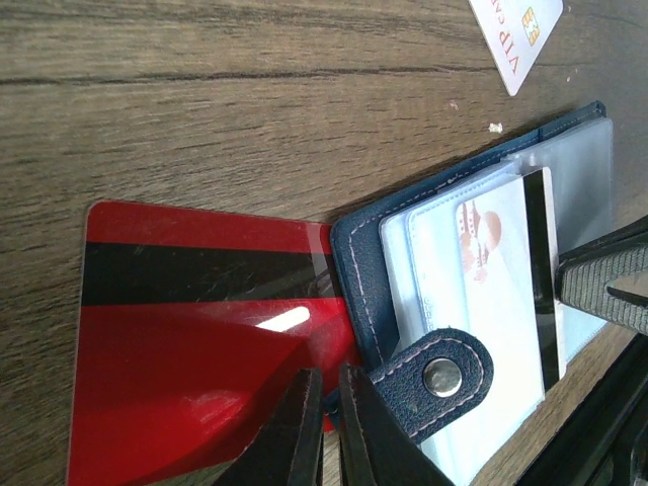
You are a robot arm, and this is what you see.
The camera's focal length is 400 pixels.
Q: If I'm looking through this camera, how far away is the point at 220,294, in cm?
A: 8.2 cm
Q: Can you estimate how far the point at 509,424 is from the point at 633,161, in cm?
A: 18.6 cm
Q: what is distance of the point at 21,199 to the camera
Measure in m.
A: 0.061 m
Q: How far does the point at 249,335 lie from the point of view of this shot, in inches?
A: 3.4 in
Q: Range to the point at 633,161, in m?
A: 0.229 m
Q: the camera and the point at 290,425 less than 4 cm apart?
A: nope
